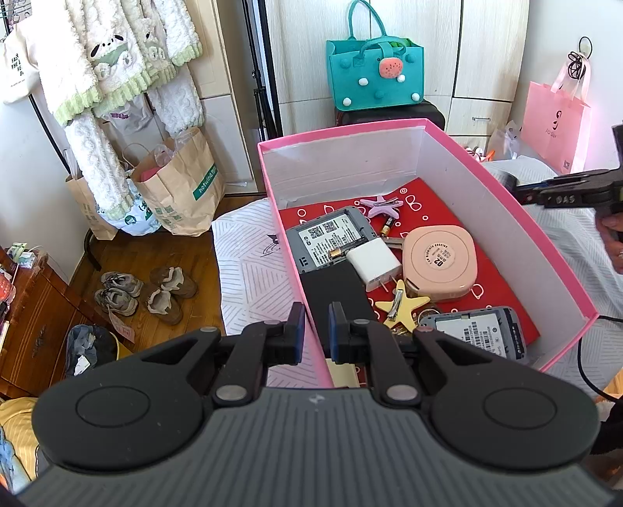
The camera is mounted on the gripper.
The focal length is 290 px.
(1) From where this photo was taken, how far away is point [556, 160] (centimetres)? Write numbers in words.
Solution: Seventy-four centimetres
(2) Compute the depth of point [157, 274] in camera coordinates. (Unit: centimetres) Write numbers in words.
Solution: One hundred eight centimetres
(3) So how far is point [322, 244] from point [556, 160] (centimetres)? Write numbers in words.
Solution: One hundred one centimetres
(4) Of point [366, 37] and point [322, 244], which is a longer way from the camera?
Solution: Point [366, 37]
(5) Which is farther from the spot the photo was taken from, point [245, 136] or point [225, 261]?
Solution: Point [245, 136]
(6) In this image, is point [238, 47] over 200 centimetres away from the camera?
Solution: Nope
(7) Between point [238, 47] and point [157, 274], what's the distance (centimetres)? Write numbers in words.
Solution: One hundred one centimetres
